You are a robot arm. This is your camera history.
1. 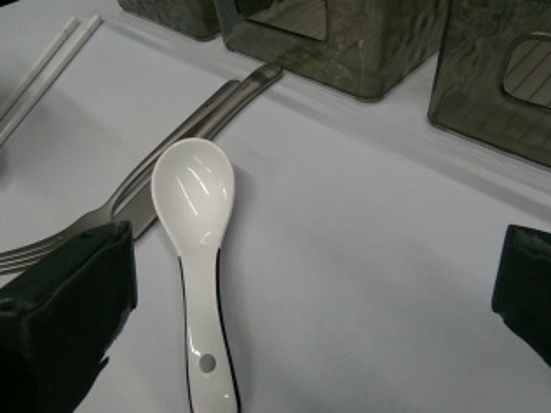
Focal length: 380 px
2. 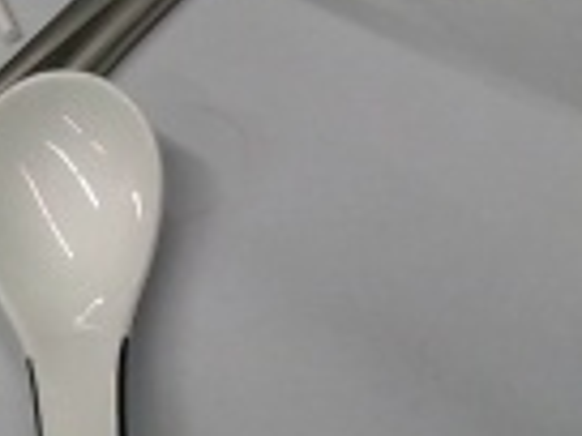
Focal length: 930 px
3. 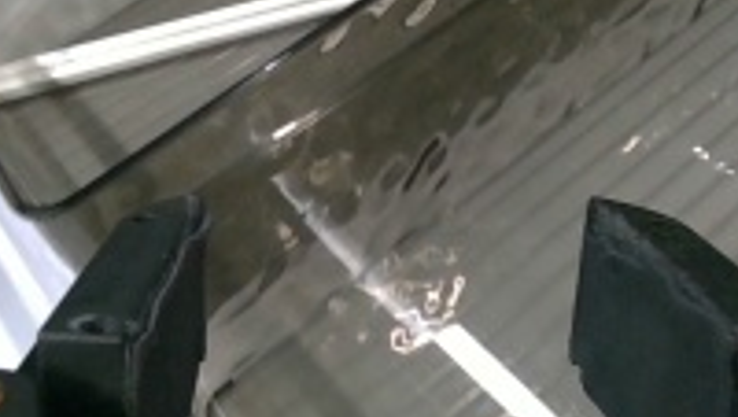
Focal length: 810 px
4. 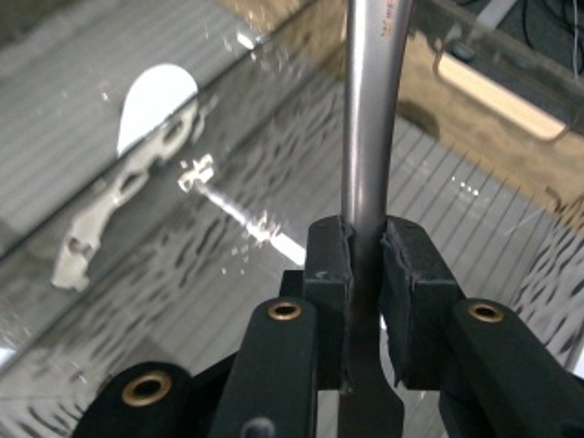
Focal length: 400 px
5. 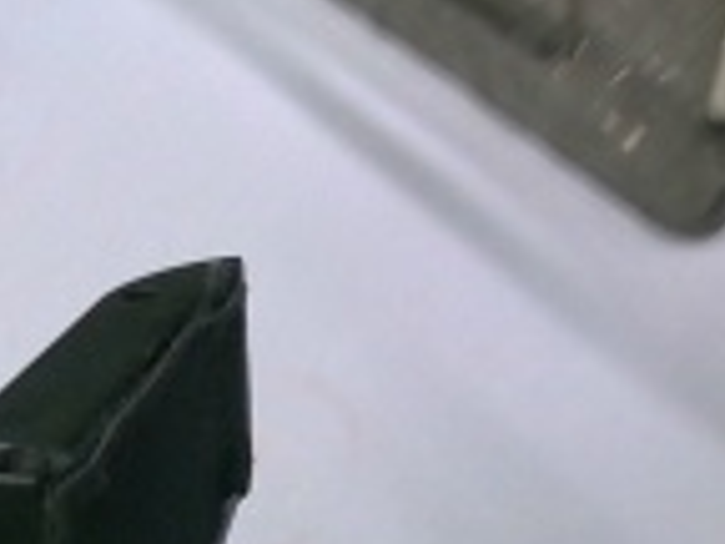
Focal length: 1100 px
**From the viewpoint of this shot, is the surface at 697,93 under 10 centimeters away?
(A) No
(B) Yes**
A

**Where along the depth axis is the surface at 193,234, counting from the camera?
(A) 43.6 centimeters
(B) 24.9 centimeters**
B

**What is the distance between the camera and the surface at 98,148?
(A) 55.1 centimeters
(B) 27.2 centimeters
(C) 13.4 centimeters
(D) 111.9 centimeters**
B

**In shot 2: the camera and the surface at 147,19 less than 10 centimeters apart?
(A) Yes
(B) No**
B

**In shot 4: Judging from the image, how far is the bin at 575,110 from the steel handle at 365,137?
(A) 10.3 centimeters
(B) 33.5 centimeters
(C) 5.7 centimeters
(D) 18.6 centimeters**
D

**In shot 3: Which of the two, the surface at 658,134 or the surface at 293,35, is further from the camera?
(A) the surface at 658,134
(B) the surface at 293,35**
B

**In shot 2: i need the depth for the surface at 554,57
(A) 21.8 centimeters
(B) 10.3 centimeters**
A

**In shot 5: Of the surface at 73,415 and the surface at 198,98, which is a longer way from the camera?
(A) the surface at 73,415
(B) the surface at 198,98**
B

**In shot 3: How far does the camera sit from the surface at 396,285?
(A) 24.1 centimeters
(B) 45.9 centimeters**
A

